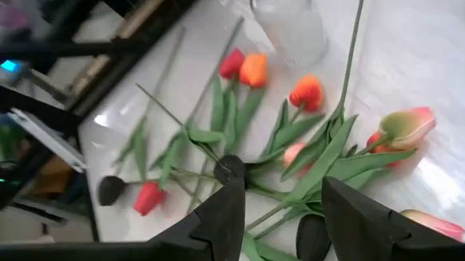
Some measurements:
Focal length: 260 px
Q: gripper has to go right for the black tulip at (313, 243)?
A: Yes
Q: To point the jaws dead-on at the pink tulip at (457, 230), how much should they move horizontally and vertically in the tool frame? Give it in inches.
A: Right: 5.1 inches, down: 2.6 inches
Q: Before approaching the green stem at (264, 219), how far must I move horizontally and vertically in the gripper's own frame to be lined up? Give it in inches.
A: Left: 0.3 inches, down: 4.8 inches
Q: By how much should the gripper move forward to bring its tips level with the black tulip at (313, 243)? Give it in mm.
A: ~91 millimeters
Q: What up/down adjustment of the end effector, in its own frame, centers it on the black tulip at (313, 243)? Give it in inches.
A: Down: 4.3 inches
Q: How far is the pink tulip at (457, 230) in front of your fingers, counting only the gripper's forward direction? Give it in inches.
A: ~2.1 inches
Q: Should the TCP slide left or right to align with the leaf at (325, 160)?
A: Right
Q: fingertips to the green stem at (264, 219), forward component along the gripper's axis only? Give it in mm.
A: ~144 millimeters
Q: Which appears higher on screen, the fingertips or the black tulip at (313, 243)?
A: The fingertips
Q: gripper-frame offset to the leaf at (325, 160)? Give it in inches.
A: Right: 2.0 inches, down: 1.7 inches, forward: 4.9 inches
